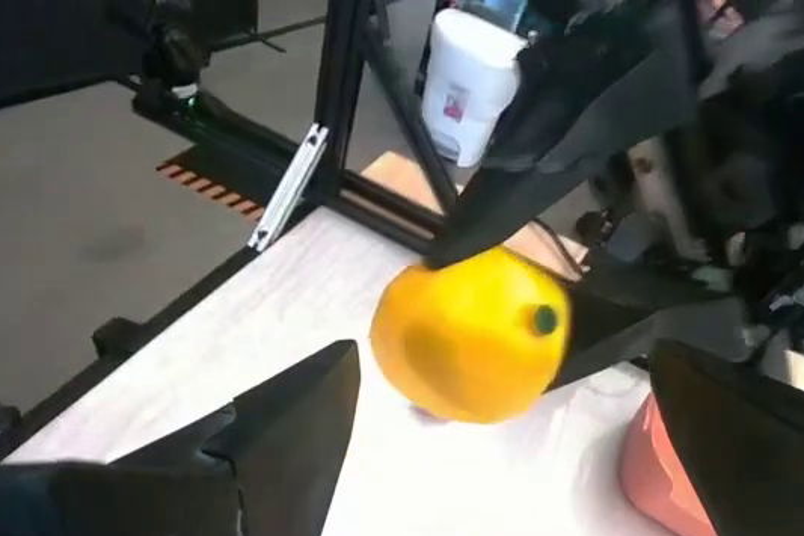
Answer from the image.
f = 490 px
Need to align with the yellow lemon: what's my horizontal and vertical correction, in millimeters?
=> 8 mm to the left / 9 mm up
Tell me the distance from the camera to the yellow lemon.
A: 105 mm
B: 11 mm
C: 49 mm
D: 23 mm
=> A
